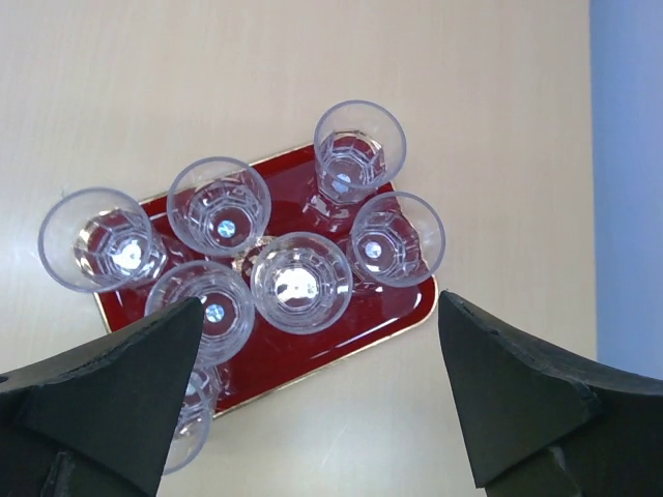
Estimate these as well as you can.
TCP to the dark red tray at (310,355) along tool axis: 6 centimeters
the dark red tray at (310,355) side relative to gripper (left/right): Left
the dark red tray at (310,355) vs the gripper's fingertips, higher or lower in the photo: Lower
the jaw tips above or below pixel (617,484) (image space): Above
